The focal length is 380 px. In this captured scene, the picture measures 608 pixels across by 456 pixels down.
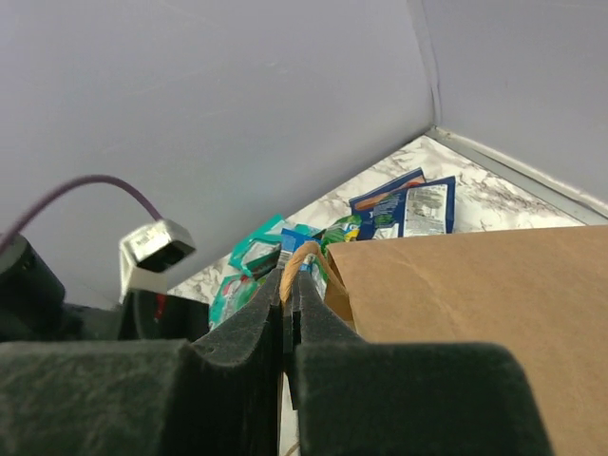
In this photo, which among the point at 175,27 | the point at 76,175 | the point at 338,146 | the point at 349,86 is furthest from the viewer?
the point at 338,146

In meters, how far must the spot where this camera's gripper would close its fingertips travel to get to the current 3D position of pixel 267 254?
0.410

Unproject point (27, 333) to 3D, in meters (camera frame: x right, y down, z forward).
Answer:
(-0.213, 0.080, 0.283)

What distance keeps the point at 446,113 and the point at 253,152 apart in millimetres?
377

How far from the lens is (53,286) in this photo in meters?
0.292

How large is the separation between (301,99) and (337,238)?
0.263 meters

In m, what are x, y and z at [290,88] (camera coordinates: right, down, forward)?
(-0.026, -0.234, 0.619)

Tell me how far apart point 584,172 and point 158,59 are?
1.981 feet

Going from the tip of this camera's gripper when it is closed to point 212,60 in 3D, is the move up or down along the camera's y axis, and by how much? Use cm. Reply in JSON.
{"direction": "up", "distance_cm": 27.1}

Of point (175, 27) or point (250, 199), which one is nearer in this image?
point (175, 27)

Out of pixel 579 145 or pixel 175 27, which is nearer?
pixel 579 145

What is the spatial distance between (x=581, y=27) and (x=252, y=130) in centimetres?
45.5

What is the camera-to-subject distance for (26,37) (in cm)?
46.6

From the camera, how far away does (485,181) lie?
58.5 cm

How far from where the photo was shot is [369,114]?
2.287ft

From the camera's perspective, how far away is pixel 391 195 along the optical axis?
0.570 meters

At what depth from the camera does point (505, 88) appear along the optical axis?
1.752 ft

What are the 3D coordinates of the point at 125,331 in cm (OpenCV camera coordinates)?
(-12.6, 7.1, 26.0)

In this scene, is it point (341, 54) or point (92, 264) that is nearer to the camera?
point (341, 54)

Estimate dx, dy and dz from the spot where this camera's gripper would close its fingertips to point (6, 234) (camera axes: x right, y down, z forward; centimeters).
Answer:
(-21.9, -1.5, 12.9)

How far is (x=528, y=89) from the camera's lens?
496 millimetres

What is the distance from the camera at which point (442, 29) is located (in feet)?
1.942

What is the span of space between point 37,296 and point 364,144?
0.593 meters

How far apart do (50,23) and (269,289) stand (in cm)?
54.6

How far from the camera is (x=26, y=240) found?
0.275m

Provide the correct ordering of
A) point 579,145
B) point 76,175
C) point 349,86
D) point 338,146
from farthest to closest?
point 338,146 → point 349,86 → point 76,175 → point 579,145

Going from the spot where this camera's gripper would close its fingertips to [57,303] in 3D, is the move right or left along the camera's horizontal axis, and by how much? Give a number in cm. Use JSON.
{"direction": "left", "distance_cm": 19.1}
